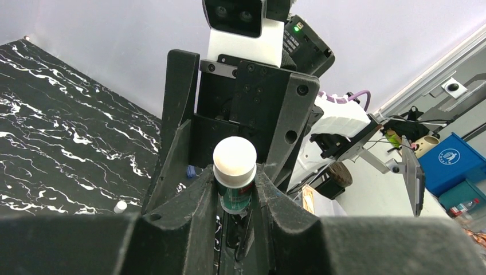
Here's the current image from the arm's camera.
Test: the small white cap at <235, 152> width greater than 0.04 m? Format: JSON
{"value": false}
distance camera the small white cap at <235, 152>
Answer in metres. Format: JSON
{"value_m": 0.102}
